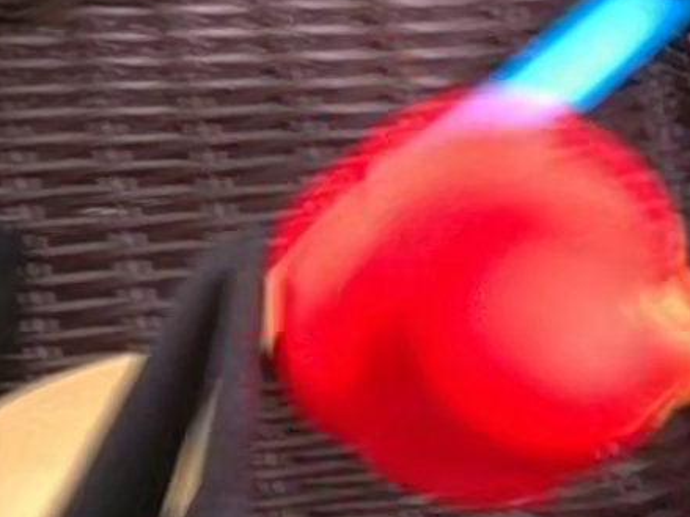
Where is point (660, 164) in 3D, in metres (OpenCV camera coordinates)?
(0.066, -0.019, 0.208)

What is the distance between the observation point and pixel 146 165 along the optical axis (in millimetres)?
214

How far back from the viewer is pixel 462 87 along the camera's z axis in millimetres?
212

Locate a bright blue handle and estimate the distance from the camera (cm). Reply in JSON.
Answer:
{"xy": [601, 35], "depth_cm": 19.3}

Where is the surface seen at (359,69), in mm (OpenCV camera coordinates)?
(3, -39, 214)

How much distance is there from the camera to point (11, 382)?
0.680 feet

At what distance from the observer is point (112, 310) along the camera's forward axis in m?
0.210

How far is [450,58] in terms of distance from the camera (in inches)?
8.37

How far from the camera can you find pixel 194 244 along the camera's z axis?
0.211 metres

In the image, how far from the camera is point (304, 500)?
0.205m

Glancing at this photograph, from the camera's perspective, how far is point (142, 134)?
0.215 m

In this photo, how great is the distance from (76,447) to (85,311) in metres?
0.031
